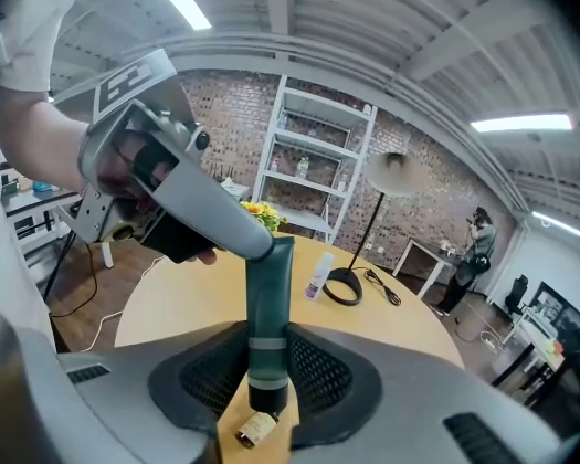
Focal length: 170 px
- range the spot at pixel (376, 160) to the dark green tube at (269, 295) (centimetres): 39.9
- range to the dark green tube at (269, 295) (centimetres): 9.8
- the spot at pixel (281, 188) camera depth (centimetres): 232.2
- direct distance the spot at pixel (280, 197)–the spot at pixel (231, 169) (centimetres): 80.7
